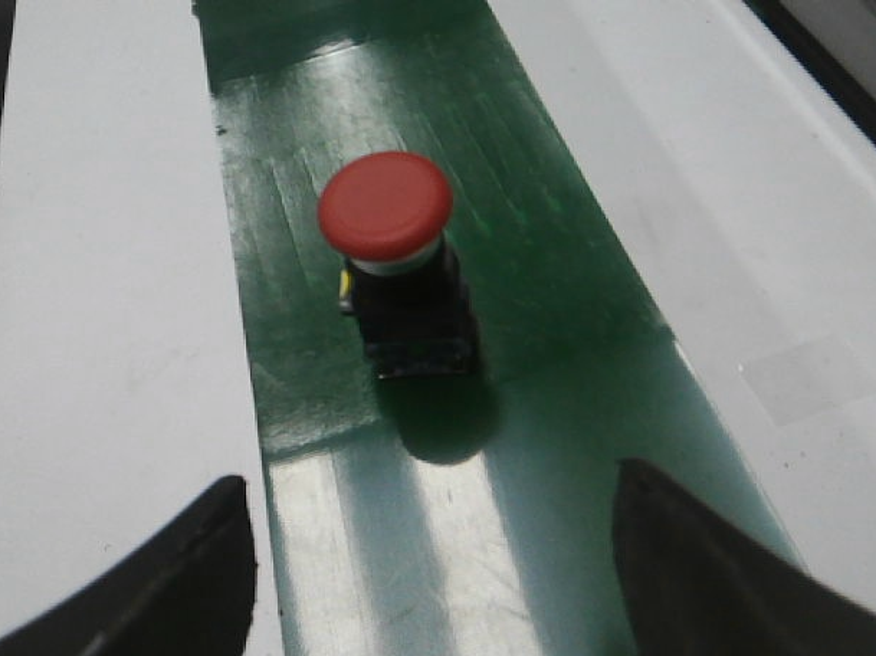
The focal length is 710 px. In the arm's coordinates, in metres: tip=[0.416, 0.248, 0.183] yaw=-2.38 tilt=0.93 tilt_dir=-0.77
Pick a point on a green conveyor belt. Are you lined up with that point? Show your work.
Green conveyor belt: pixel (440, 504)
Spot straight below the gripper: (466, 634)
Offset right in the picture ≈ -0.007 m
Offset up in the picture ≈ 0.038 m
Picture right, in the arm's axes = (cos(yaw), sin(yaw)) = (cos(-2.38), sin(-2.38)) = (-0.724, -0.690)
Picture up, in the arm's axes = (-sin(yaw), cos(yaw)) = (0.690, -0.724)
Move = offset right * picture right + offset up * picture up = -0.007 * (-0.724, -0.690) + 0.038 * (0.690, -0.724) = (0.031, -0.023) m
Target = tip + move = (0.416, 0.248) + (0.031, -0.023) = (0.447, 0.225) m
Length of the move = sqrt(0.031^2 + (-0.023)^2) = 0.039 m
Lined up (within 0.02 m)? 0.039 >= 0.02, so no
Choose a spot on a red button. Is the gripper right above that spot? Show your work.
Red button: pixel (387, 205)
Spot straight below the gripper: (466, 634)
Offset right in the picture ≈ -0.014 m
Offset up in the picture ≈ 0.092 m
Picture right, in the arm's axes = (cos(yaw), sin(yaw)) = (cos(-2.38), sin(-2.38)) = (-0.724, -0.690)
Picture up, in the arm's axes = (-sin(yaw), cos(yaw)) = (0.690, -0.724)
Move = offset right * picture right + offset up * picture up = -0.014 * (-0.724, -0.690) + 0.092 * (0.690, -0.724) = (0.074, -0.057) m
Target = tip + move = (0.416, 0.248) + (0.074, -0.057) = (0.490, 0.191) m
Length of the move = sqrt(0.074^2 + (-0.057)^2) = 0.093 m
Lined up (within 0.02 m)? 0.093 >= 0.02, so no
